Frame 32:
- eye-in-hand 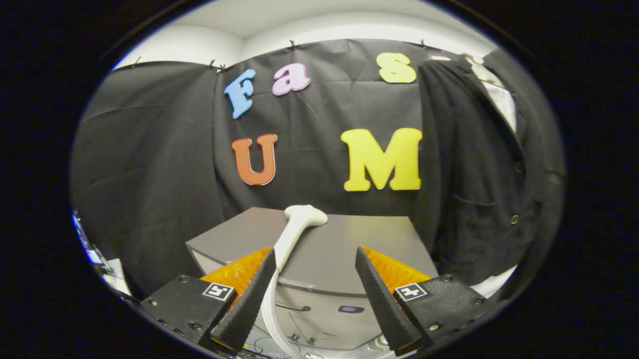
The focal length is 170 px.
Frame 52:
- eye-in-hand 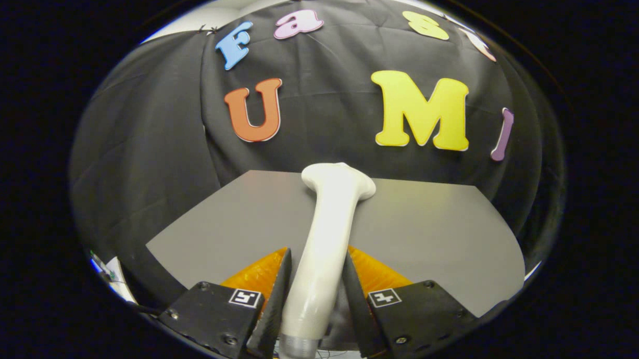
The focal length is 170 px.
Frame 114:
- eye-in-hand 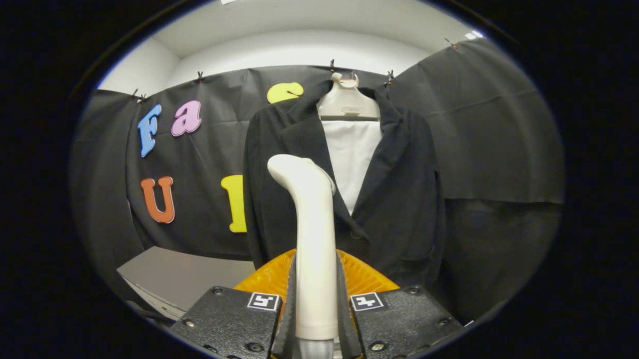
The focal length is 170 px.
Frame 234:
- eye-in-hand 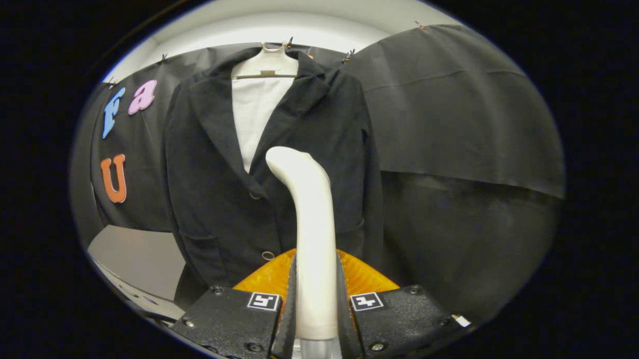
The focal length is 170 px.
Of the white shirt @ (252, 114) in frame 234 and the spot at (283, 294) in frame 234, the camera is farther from the white shirt @ (252, 114) in frame 234.
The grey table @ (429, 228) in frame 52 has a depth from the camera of 16.7 cm.
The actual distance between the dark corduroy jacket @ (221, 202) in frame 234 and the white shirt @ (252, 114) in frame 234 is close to 16.8 cm.
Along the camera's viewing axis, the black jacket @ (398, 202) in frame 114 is 28.3 cm out.
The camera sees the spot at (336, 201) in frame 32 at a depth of 76.8 cm.
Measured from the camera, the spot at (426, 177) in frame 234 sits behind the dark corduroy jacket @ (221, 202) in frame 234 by 22.4 cm.
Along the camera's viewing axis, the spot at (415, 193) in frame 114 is 28.6 cm out.
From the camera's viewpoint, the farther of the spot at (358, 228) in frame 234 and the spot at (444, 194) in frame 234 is the spot at (444, 194) in frame 234.
